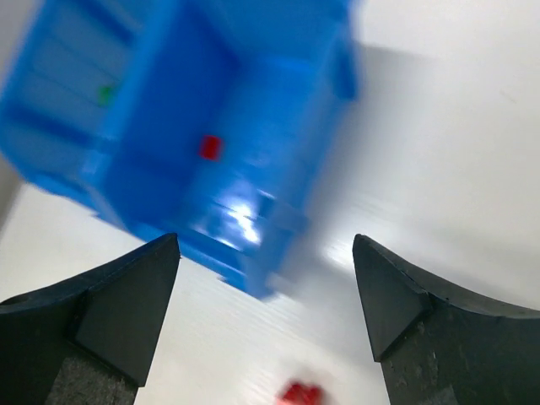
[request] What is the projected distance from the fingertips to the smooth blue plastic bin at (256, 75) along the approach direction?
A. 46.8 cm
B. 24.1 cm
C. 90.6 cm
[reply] B
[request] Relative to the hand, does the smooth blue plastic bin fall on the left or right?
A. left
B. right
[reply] A
